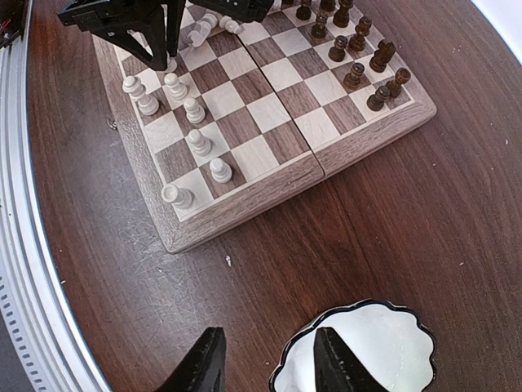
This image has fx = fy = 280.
Along where the gripper points, the separation between its tips and the white scalloped bowl at (371,351) is 6.1 centimeters.
Aligning the claw with the white scalloped bowl at (371,351) in the tool frame takes 8.5 centimeters to the right and 10.8 centimeters down.
